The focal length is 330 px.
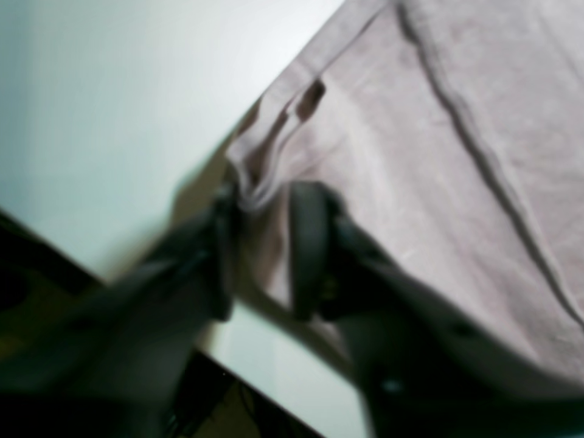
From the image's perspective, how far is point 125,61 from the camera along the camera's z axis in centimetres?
13.1

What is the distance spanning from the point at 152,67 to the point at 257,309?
0.381 ft

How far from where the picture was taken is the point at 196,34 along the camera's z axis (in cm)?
13.9

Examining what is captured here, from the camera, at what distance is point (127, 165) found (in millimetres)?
134

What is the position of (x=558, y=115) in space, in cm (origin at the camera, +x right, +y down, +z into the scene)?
(15.1, -5.9, 19.7)

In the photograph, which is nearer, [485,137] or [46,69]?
[46,69]

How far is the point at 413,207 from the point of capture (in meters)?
0.174

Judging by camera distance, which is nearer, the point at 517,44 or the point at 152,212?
the point at 152,212

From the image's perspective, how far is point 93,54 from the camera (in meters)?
0.128

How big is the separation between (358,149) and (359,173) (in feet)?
0.037

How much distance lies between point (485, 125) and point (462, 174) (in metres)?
0.027

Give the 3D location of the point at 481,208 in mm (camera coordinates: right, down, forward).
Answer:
(103, -6, 187)

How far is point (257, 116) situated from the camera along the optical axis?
0.146m

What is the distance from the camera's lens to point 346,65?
0.503 ft

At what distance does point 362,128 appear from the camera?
0.159 m

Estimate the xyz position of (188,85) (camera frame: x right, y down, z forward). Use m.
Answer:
(-0.045, -0.057, 0.139)

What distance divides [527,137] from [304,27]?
13.5cm

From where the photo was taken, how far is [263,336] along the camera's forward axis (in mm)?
158

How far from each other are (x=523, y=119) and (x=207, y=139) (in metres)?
0.170

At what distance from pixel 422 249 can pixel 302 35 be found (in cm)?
12.1
